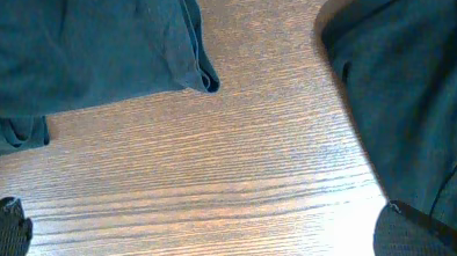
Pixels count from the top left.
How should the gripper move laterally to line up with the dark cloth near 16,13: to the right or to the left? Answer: left
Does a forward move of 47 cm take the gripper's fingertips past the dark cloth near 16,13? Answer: yes
